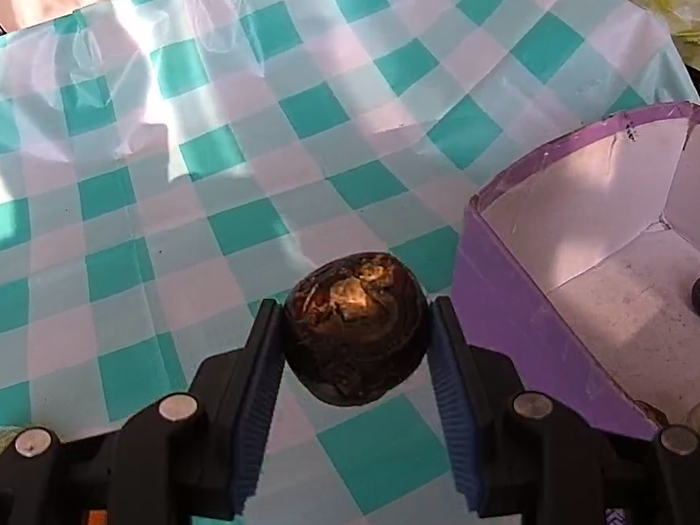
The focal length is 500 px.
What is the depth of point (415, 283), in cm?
11.8
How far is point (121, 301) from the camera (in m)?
0.332
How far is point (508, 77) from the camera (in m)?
0.430
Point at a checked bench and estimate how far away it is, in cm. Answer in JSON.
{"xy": [37, 226], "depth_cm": 40.2}
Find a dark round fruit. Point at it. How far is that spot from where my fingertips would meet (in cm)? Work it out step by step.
Where the fingertips would meet: at (356, 321), depth ≈ 13.1 cm
Dark round fruit: at (356, 337), depth ≈ 10.6 cm
Forward = object depth − fingertip depth = 10.6 − 13.1 = -2.5 cm
Right of the fingertips ≈ 0.0 cm
Down from the fingertips ≈ -0.3 cm
Distance = √(forward² + right² + down²) = √((-2.5)² + 0.0² + (-0.3)²) = 2.5 cm
